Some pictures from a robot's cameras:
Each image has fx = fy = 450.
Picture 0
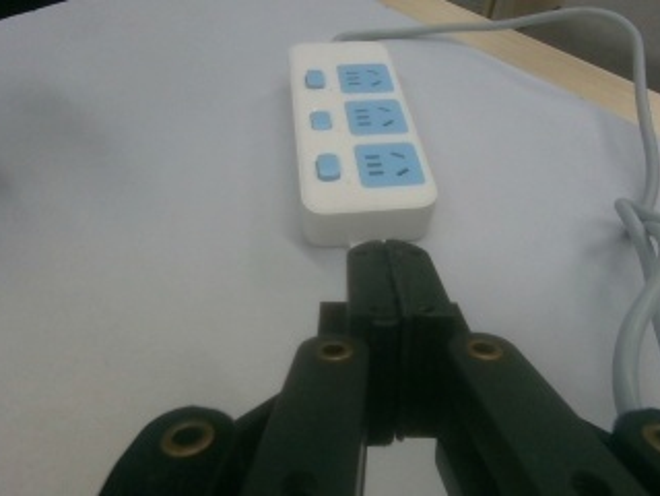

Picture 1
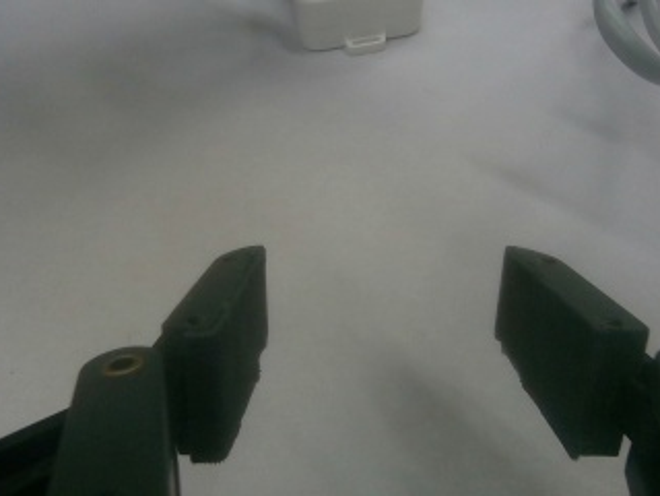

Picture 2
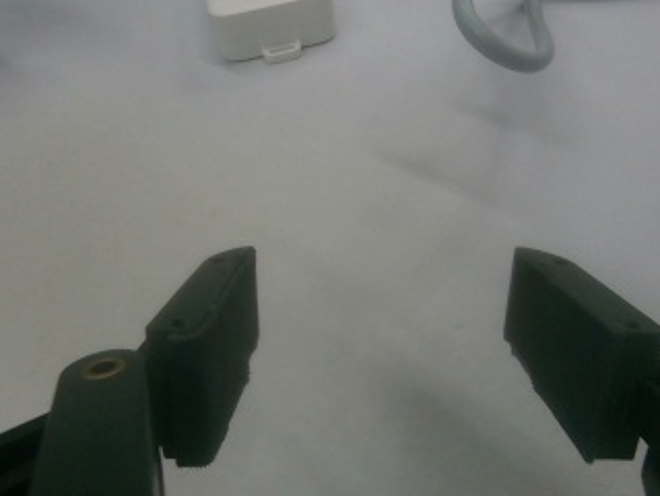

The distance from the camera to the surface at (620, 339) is 6.5 centimetres.
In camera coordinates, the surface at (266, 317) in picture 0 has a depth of 21.9 centimetres.
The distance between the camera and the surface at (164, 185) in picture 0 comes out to 27.1 centimetres.
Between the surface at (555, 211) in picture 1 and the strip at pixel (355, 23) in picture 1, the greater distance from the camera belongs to the strip at pixel (355, 23) in picture 1.
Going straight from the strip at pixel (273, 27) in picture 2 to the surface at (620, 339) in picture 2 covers 24.1 centimetres.
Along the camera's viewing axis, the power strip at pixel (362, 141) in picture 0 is 25.1 centimetres out.
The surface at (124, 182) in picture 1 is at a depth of 20.4 centimetres.
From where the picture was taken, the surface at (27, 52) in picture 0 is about 35.5 centimetres away.
